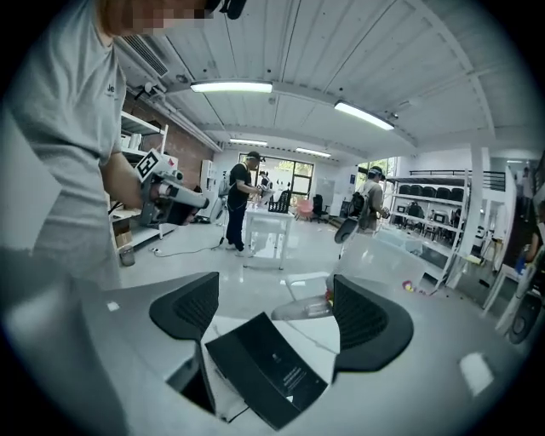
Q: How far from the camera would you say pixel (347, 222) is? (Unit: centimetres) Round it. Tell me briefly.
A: The range from the camera to pixel (347, 222) is 170 cm.
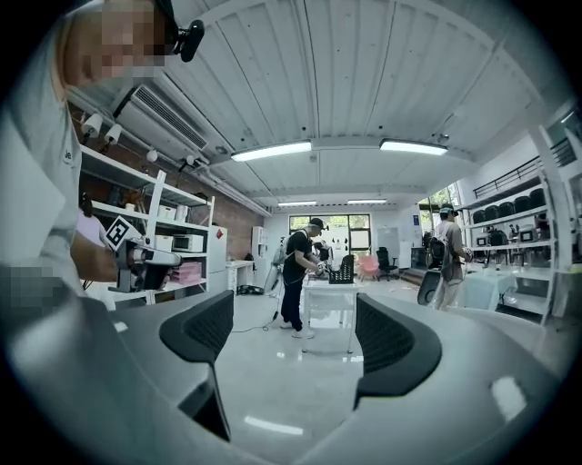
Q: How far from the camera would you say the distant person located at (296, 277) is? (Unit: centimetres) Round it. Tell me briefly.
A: The range from the camera to the distant person located at (296, 277) is 160 cm.
